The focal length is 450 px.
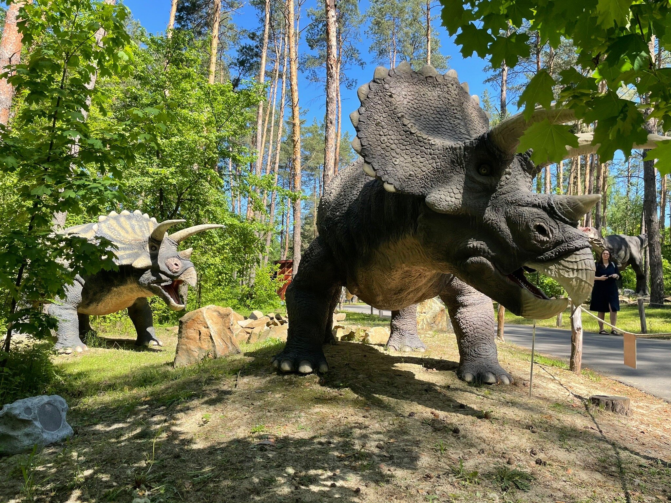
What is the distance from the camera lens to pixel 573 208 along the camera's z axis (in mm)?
2461

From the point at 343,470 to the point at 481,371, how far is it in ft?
6.37

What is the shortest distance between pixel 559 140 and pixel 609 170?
35059 millimetres

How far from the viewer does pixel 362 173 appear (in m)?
4.01

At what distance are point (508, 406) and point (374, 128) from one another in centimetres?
226

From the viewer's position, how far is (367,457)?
2.53m

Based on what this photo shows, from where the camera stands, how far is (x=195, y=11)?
18.3 m

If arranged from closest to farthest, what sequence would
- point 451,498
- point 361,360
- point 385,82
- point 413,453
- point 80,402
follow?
point 451,498 → point 413,453 → point 385,82 → point 80,402 → point 361,360

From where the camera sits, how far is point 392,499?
210 cm

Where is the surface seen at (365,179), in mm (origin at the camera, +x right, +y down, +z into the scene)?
(262, -622, 3910)

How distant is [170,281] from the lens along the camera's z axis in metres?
6.48

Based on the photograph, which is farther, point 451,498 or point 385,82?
point 385,82

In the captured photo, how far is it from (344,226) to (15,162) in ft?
7.67

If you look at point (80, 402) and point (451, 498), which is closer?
point (451, 498)

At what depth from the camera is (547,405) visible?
3531mm

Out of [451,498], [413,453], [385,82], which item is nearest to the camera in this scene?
[451,498]

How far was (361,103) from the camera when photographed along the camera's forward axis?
10.3ft

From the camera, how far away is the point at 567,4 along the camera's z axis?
118 cm

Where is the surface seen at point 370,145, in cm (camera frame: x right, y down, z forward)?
(23, -69, 296)

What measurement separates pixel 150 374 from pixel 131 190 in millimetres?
6405

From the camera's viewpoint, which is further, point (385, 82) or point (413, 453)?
point (385, 82)

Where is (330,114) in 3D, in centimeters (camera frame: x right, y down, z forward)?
(-13, -319, 1055)

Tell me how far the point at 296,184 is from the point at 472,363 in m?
11.1
